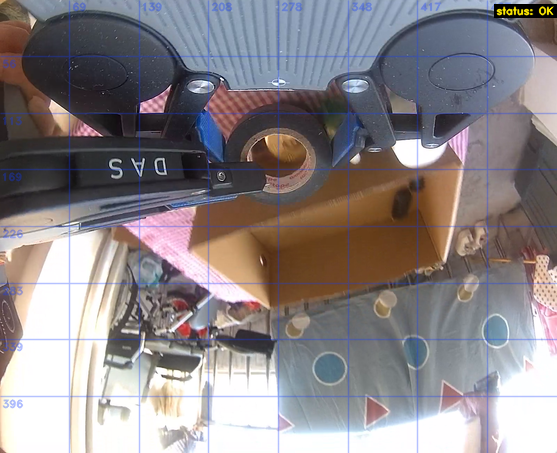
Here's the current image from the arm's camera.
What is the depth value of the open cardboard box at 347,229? Approx. 0.433 metres.
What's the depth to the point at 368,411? Approx. 1.101 metres.
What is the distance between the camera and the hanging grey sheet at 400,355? Approx. 1.214 metres.
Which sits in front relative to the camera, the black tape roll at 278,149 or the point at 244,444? The black tape roll at 278,149.
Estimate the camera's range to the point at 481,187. Approx. 0.966 metres.
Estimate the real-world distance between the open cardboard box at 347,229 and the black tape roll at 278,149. Approx. 0.227 metres.
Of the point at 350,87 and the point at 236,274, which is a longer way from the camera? The point at 236,274.
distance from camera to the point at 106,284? Approx. 1.030 metres.
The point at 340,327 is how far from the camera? Approx. 1.456 metres.
